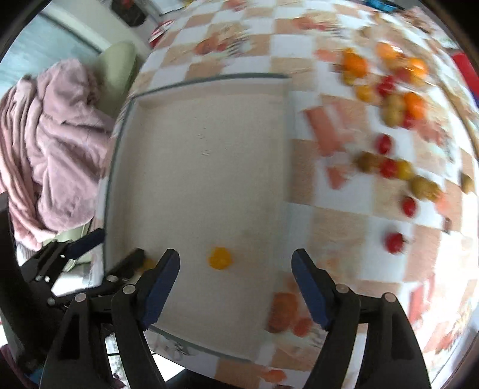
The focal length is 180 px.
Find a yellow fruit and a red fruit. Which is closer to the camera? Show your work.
Yellow fruit: at (220, 259), depth ~ 16.7 cm
Red fruit: at (383, 141), depth ~ 13.5 cm
Comparison: 13.5 < 16.7
Closer: red fruit
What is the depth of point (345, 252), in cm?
15.4
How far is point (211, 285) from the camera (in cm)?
18.3
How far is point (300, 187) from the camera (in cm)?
17.1
